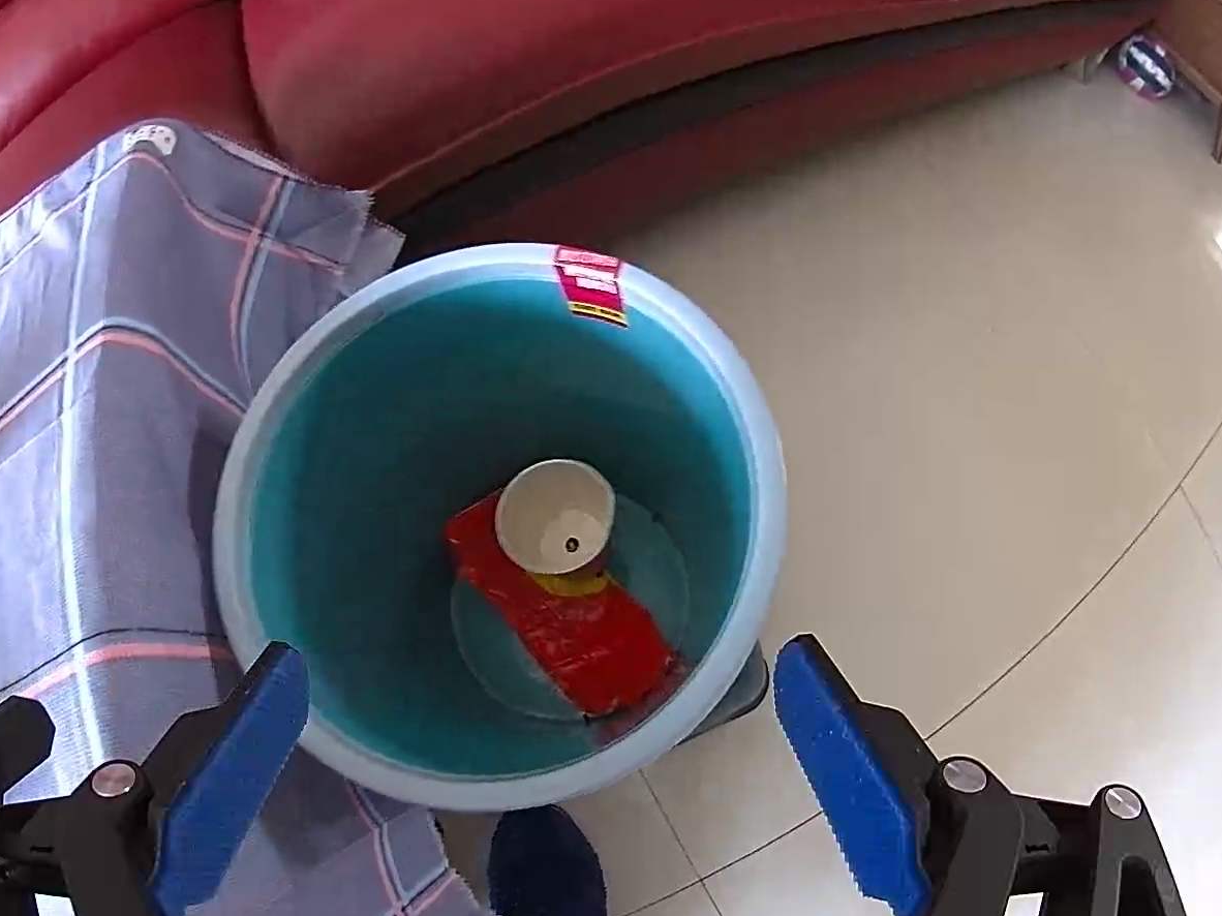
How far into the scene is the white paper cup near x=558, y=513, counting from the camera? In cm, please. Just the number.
39.2
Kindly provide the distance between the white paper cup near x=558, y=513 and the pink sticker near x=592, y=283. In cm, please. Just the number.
16.5
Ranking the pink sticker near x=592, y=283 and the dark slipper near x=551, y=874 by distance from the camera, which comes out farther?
dark slipper
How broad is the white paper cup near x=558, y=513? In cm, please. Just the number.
7.3
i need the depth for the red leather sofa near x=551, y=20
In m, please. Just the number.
0.412
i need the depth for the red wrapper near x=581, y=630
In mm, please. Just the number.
433
